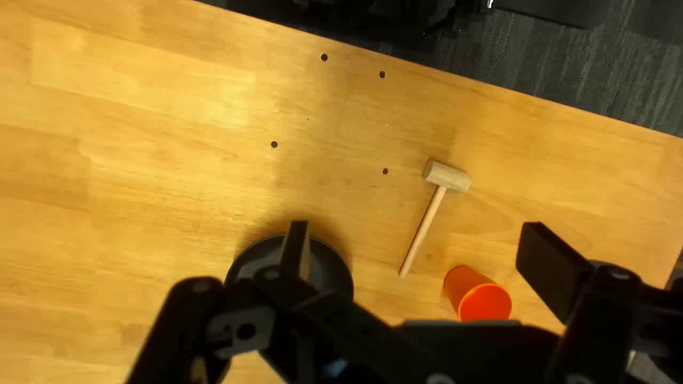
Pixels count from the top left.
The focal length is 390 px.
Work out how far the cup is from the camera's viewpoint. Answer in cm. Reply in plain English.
55.1 cm.

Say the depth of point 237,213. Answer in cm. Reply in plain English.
Point 237,213 sits about 55.0 cm away.

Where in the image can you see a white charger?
No white charger in view, so I can't say.

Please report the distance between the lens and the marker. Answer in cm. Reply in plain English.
I'd need a view that shows the marker, and this one doesn't.

